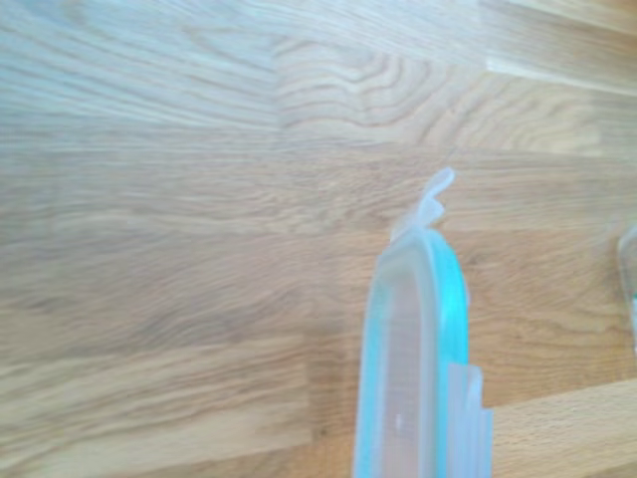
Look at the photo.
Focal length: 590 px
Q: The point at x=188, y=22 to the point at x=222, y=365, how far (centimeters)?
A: 15.8cm
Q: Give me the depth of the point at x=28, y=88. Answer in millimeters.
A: 240mm
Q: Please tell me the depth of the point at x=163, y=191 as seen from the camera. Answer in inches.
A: 10.3in
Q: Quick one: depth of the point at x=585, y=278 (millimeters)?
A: 392mm
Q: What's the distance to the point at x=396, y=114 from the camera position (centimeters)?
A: 33.4cm
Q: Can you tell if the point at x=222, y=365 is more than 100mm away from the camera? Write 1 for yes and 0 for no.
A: 1
